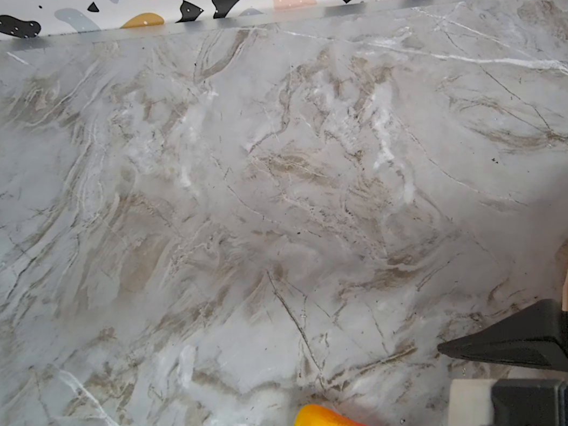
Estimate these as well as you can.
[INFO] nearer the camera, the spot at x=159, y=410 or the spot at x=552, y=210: spot at x=159, y=410
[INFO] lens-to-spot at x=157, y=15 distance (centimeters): 47
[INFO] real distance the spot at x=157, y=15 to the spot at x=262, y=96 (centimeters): 18
